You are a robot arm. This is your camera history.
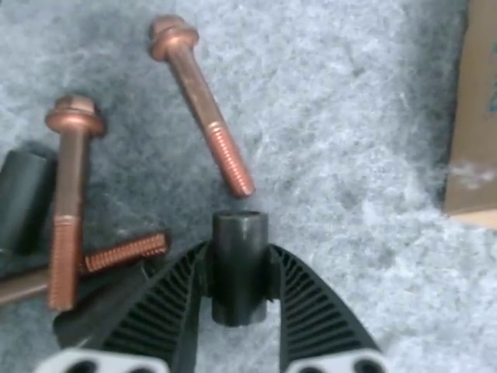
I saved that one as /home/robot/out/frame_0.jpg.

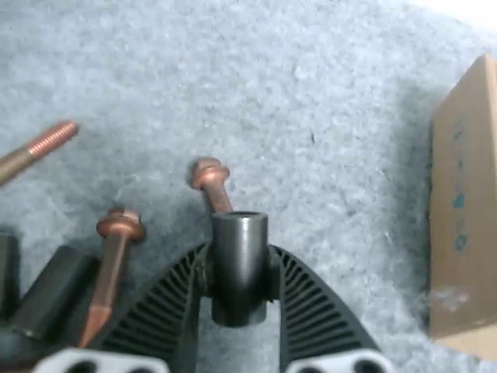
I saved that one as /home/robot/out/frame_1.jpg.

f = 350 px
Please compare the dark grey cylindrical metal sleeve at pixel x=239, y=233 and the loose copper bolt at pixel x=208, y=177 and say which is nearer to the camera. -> dark grey cylindrical metal sleeve
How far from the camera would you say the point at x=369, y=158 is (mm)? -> 211
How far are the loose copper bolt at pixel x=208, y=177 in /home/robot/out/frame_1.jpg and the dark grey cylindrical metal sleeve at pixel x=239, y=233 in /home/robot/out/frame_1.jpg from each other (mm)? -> 67
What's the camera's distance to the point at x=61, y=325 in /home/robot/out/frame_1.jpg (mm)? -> 132
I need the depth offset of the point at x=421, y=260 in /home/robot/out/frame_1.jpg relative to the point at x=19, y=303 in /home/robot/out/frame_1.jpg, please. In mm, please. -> 48
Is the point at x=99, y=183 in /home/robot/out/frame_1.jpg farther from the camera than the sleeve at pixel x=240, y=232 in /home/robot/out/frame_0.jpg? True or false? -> true
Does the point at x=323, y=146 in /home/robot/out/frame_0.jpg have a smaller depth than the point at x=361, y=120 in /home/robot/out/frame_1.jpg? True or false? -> true
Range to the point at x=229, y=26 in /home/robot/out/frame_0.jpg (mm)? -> 149
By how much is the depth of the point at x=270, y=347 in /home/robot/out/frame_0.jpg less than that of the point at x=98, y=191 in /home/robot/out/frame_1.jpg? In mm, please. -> 45
